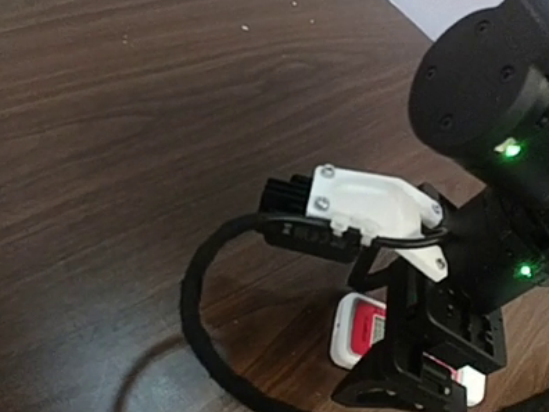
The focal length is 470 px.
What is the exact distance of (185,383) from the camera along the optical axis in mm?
259

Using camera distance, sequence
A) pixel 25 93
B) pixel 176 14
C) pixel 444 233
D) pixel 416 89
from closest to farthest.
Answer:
pixel 416 89, pixel 444 233, pixel 25 93, pixel 176 14

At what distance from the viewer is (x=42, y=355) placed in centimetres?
23.4

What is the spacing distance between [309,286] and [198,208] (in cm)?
9.7

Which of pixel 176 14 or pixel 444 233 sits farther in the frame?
pixel 176 14

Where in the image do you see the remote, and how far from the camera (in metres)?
(358, 330), 0.305 metres

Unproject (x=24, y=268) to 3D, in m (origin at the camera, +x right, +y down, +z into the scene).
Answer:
(-0.153, 0.038, 0.257)

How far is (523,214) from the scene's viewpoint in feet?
0.613

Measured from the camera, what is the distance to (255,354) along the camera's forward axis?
0.286 m

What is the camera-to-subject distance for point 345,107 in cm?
46.5

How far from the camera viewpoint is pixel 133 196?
31.5cm

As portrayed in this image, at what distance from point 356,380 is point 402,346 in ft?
0.112

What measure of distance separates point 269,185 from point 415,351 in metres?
0.107

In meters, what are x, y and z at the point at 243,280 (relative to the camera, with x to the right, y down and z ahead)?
(-0.021, 0.051, 0.312)

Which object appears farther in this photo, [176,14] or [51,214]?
[176,14]

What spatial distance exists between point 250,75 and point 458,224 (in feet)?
0.923

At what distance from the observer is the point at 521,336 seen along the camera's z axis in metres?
0.387

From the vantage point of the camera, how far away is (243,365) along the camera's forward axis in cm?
27.9

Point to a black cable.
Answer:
(201,341)
